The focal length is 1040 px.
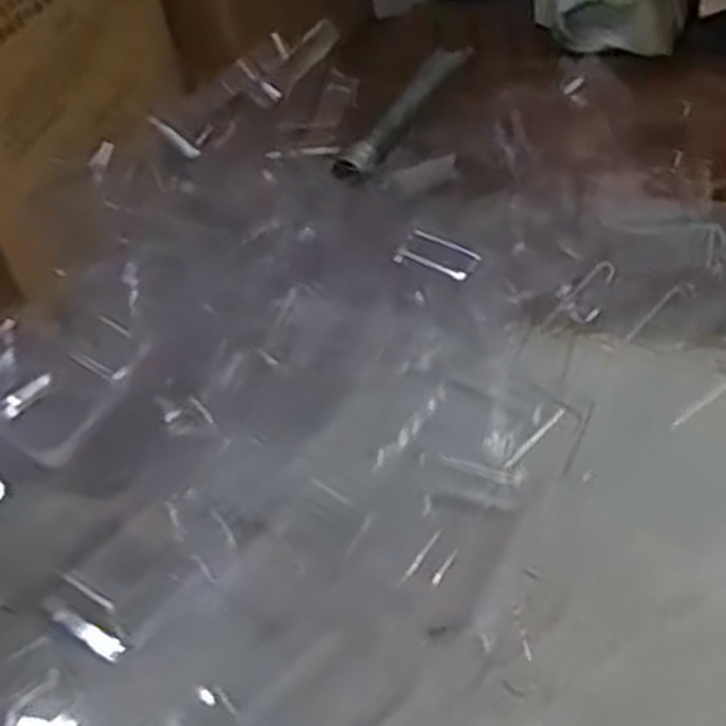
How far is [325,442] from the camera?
1.924 ft

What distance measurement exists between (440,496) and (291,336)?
0.468 feet

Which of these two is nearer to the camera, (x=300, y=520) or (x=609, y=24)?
(x=300, y=520)

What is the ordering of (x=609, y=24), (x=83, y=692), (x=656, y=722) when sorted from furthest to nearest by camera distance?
(x=609, y=24) → (x=83, y=692) → (x=656, y=722)

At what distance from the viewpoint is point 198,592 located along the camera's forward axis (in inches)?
20.52

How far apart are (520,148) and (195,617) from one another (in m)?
0.399

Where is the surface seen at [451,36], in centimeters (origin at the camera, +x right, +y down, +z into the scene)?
(8.3, -30.7, 94.9)

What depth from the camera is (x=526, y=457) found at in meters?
0.556

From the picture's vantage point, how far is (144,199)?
710 millimetres

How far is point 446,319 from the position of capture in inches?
24.65

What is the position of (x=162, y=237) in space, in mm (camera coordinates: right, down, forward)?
(-130, -85, 699)

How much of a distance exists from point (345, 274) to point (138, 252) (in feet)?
0.463

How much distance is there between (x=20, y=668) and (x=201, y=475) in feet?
0.386

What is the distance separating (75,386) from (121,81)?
0.716 feet

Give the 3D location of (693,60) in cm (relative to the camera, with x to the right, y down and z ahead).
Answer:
(30.3, -27.7, 90.9)

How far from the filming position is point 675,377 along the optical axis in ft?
1.894

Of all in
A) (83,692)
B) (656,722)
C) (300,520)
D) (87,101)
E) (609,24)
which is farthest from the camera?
(609,24)

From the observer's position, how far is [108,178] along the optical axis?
70.1 centimetres

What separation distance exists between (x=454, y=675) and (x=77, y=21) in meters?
0.484

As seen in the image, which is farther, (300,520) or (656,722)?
(300,520)

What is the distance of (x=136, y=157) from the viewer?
0.712 m

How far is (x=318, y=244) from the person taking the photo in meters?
0.655
